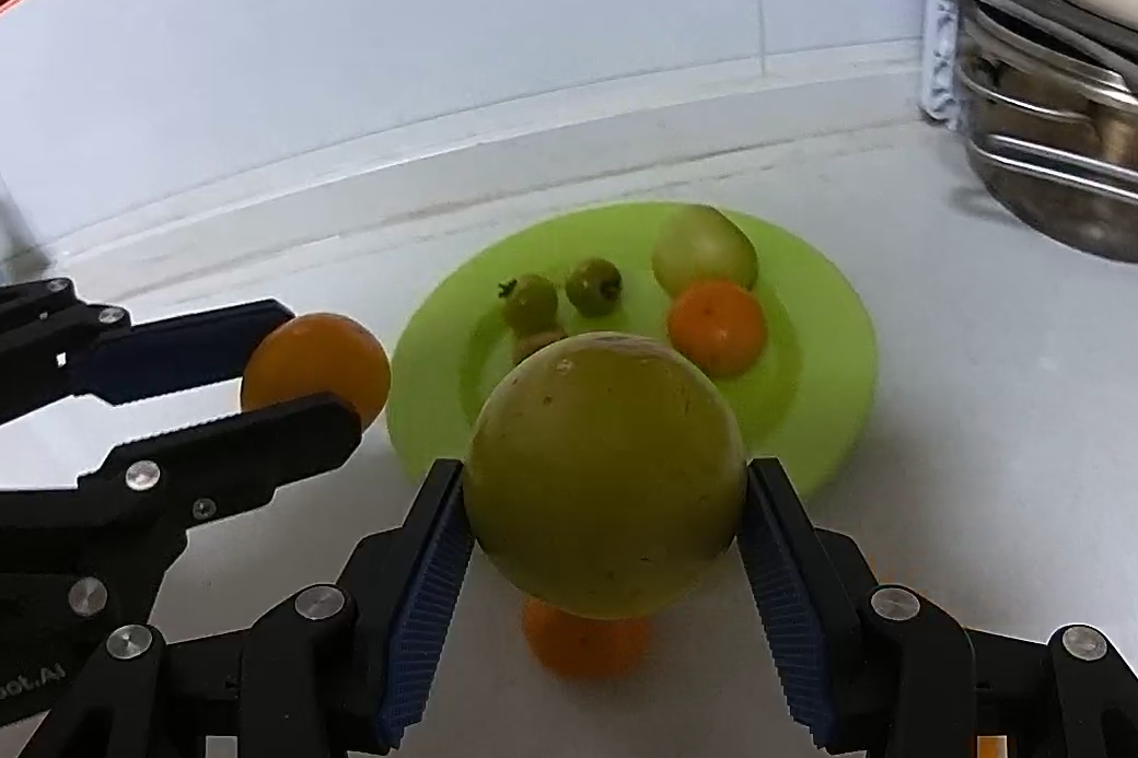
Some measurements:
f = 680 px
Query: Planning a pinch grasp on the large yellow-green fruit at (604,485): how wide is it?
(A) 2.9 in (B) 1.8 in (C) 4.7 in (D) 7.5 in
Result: (B)
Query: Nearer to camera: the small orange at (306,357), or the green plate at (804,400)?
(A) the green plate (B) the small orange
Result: (B)
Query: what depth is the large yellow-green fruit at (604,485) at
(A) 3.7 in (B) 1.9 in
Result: (A)
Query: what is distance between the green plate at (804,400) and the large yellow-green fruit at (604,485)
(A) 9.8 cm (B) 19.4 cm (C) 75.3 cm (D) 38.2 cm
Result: (B)
